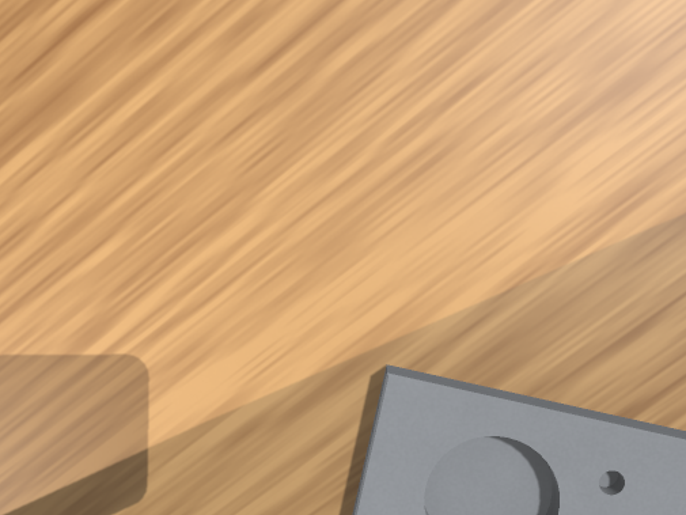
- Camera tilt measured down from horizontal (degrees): 85°
